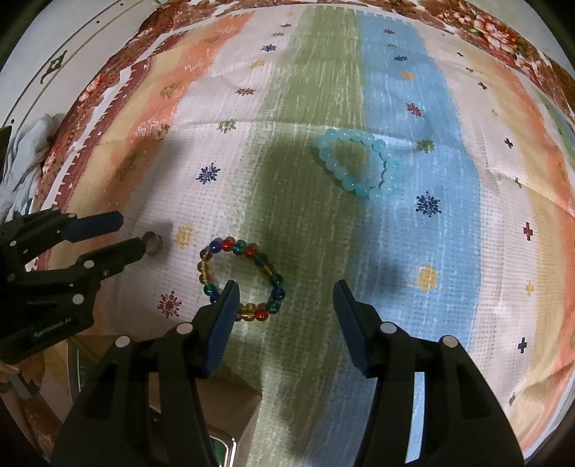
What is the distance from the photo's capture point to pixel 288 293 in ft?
0.498

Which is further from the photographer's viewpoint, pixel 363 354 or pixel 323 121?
pixel 323 121

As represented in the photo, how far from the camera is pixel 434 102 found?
0.181 m

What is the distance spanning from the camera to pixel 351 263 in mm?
151

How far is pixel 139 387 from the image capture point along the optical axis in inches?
1.87

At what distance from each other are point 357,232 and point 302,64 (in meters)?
0.227

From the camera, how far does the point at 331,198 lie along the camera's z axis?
0.167 metres

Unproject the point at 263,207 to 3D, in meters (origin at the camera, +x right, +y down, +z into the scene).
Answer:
(-0.019, -0.020, 0.172)

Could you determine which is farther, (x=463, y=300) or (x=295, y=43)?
(x=295, y=43)

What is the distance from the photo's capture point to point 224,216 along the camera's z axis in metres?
0.174

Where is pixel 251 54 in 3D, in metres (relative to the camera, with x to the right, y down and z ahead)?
(-0.054, -0.264, 0.244)

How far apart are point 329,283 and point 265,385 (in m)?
0.091

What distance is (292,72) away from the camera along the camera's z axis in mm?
217

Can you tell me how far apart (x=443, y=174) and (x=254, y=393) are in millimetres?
240

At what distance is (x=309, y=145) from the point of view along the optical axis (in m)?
0.183

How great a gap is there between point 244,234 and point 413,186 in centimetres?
14.3
